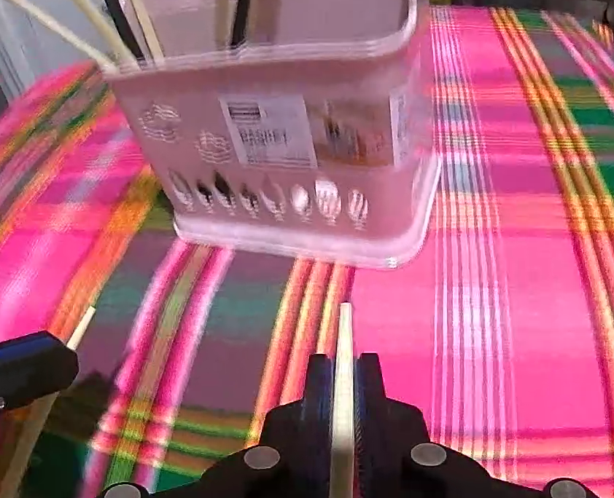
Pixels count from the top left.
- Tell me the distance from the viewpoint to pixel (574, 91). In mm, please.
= 289
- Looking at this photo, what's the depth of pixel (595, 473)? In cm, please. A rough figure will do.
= 12
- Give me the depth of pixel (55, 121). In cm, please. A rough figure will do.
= 44
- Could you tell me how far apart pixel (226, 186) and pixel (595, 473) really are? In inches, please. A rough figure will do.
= 8
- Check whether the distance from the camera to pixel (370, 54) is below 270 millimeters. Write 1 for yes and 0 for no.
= 1
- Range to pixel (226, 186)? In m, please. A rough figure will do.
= 0.22
